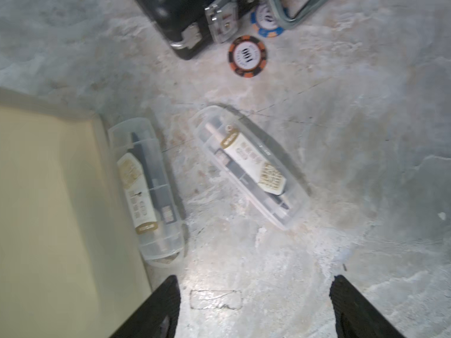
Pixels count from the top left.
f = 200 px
> Hey, how wide's the white label at column 137, row 192 in millimeters? A rough figure will do. Tell me briefly.
23 mm, roughly.
> width of the poker chip at column 247, row 50 in millimeters? A rough figure will do. Answer in a sentence.
It's about 40 mm across.
> Whats the length of the white label at column 137, row 192
Measure in millimeters. A rough figure will do. Answer in a sentence.
My estimate is 73 mm.
